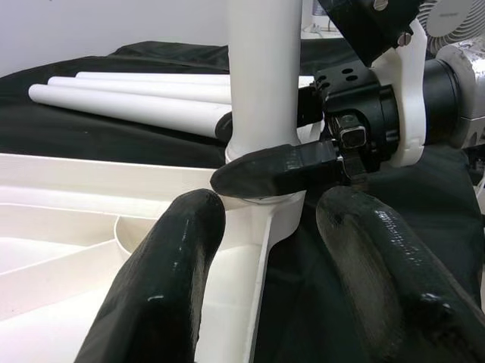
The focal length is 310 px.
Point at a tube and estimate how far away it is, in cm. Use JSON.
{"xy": [263, 26], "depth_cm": 13.4}
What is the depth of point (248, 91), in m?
0.15
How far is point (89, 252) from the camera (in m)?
0.19
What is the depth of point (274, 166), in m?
0.15
